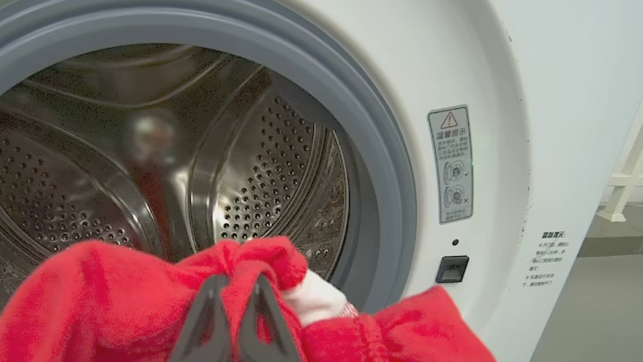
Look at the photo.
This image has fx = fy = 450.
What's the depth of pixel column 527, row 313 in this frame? Its depth is about 361 millimetres.
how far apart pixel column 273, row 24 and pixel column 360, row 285 I'd say 192 millimetres.
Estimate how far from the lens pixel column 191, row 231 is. Its depth is about 594 millimetres.
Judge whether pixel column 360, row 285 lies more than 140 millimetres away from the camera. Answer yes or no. yes
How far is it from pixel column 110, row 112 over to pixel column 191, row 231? I'd say 190 millimetres.
